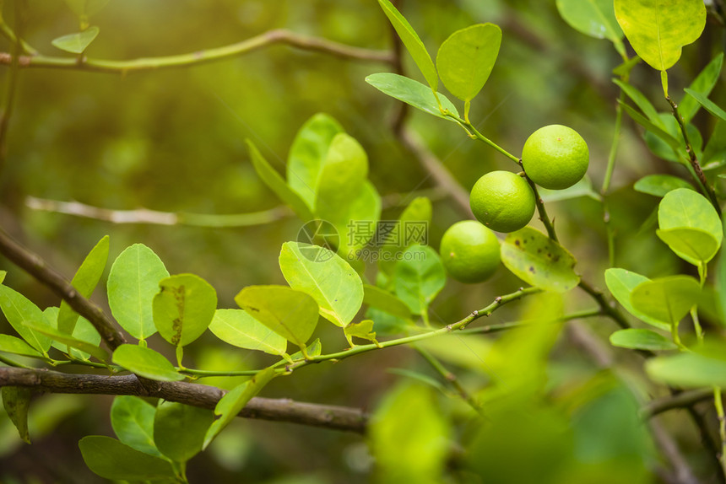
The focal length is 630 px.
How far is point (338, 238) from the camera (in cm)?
44.1
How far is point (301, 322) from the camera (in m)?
0.31
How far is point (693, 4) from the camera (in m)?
0.33
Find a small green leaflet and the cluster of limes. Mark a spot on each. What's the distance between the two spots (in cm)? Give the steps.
Small green leaflet: pixel (84, 283), depth ≈ 32.7 cm
Cluster of limes: pixel (511, 201), depth ≈ 32.3 cm
Difference across the image ≈ 22.6 cm
Depth difference = 32.7 - 32.3 = 0.4 cm
Straight-line distance = √(difference across the image² + depth difference²) = √(22.6² + 0.4²) = 22.6 cm
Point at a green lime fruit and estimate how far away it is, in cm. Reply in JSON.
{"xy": [555, 157], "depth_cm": 31.7}
